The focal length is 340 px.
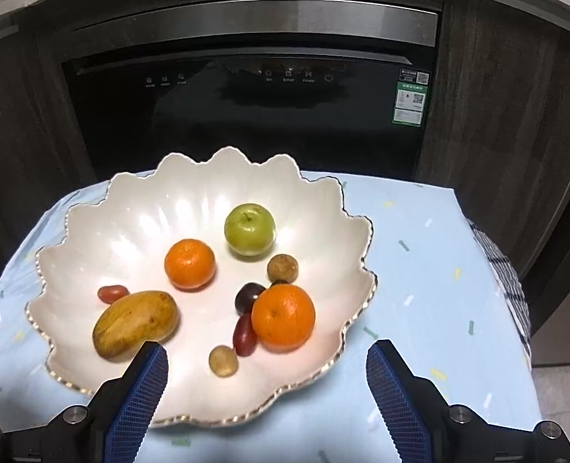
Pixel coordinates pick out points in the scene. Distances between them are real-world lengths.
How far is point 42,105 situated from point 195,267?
47.8 cm

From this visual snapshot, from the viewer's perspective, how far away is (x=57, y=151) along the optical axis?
535 millimetres

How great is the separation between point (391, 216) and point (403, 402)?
12.46 inches

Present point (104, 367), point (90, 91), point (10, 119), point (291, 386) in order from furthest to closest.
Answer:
1. point (90, 91)
2. point (10, 119)
3. point (104, 367)
4. point (291, 386)

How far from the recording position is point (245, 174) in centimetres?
35.6

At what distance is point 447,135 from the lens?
0.47 metres

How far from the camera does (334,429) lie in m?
0.21

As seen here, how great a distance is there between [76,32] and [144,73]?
0.15 metres

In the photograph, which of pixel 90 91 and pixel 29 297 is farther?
pixel 90 91

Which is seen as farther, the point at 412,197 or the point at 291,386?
the point at 412,197

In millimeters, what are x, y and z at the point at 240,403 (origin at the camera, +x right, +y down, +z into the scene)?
(-27, 108, 195)

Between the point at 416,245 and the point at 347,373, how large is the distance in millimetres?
164

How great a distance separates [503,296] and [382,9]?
0.36 metres

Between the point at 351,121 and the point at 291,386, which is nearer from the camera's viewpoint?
the point at 291,386

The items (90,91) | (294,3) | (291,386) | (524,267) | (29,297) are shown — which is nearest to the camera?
(291,386)

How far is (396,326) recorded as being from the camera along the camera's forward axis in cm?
27.3

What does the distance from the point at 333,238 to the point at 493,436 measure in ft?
0.80

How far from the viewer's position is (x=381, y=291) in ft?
0.99

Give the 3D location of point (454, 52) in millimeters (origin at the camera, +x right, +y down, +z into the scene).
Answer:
(233, -247, 380)

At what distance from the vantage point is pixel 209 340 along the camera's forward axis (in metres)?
0.26

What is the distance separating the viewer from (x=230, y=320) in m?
0.28

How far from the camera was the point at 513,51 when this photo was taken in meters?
0.35

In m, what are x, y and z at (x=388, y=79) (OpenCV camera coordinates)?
(0.144, -0.211, 0.425)
